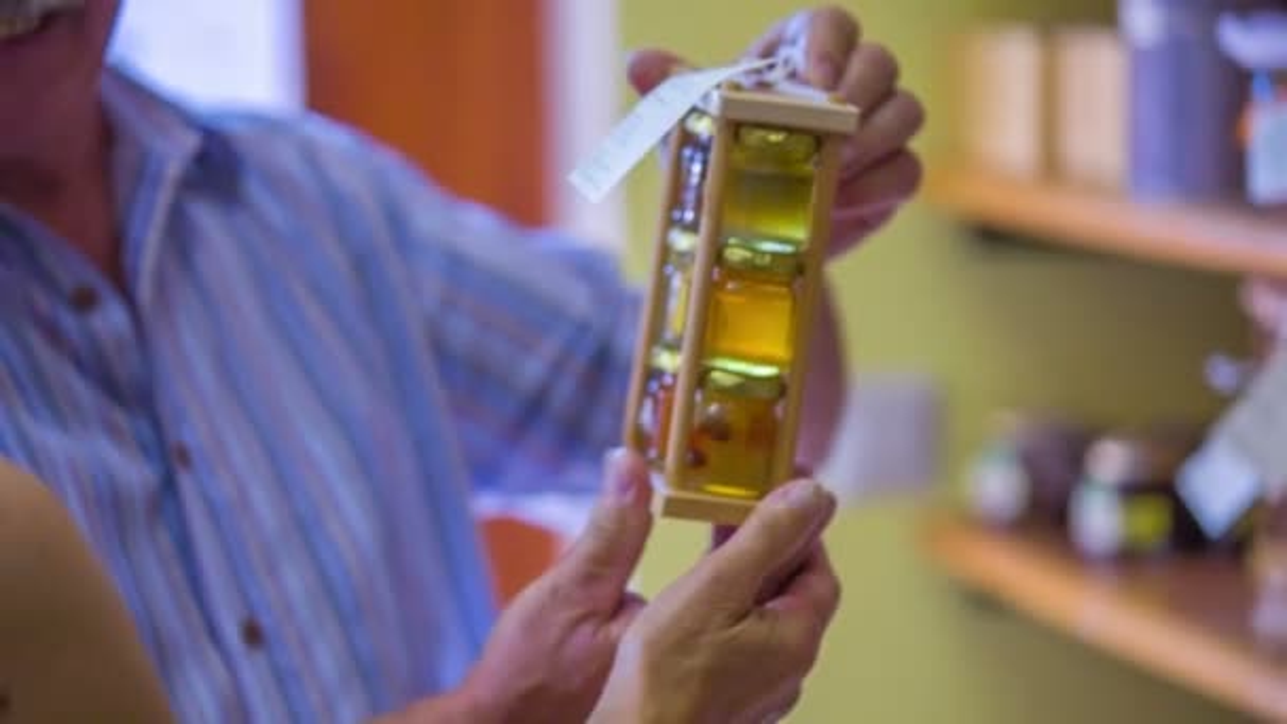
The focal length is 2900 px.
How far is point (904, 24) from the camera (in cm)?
179.4
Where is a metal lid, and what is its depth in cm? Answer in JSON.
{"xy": [744, 379], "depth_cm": 111.3}
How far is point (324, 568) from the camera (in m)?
1.296
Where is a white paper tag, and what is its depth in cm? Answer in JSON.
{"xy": [650, 125], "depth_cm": 110.2}
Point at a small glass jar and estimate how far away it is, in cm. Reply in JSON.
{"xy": [735, 430], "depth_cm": 112.0}
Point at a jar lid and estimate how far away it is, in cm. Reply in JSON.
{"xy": [1133, 460], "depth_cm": 178.3}
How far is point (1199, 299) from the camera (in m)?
1.907
